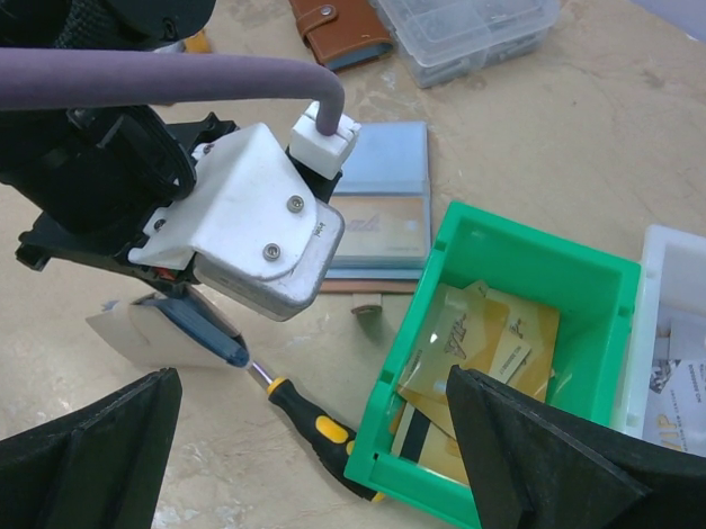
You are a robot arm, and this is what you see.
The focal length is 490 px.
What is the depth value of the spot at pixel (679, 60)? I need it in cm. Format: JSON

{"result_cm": 47.1}

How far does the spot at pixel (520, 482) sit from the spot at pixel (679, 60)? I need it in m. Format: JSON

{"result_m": 0.515}

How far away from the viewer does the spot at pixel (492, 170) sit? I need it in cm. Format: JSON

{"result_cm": 42.5}

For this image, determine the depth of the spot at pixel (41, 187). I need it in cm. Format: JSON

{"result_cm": 17.3}

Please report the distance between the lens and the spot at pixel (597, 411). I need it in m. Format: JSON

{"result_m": 0.269}

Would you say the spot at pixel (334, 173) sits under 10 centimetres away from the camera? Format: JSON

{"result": false}

